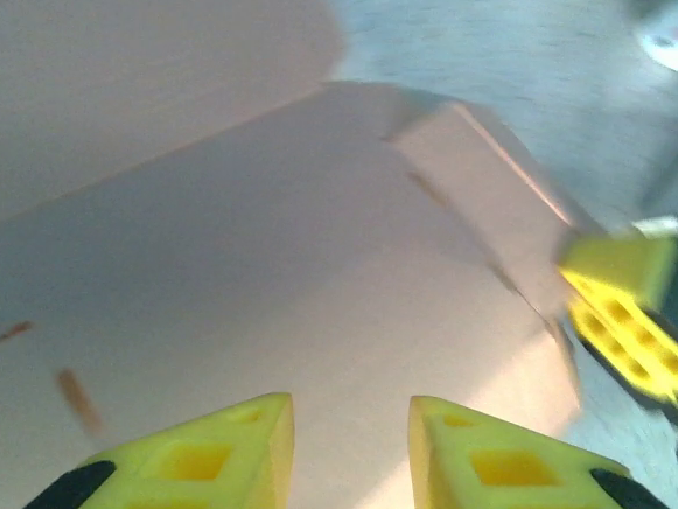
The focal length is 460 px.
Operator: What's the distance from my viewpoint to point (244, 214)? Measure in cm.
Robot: That's 19.0 centimetres.
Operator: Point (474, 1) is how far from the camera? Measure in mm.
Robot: Somewhere near 275 millimetres.
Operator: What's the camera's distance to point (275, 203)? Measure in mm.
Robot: 194 millimetres.
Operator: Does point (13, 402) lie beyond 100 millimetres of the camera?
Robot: yep
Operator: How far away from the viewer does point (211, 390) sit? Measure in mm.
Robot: It's 165 millimetres away.
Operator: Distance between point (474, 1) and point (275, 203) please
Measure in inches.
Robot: About 7.5 inches, straight-line.
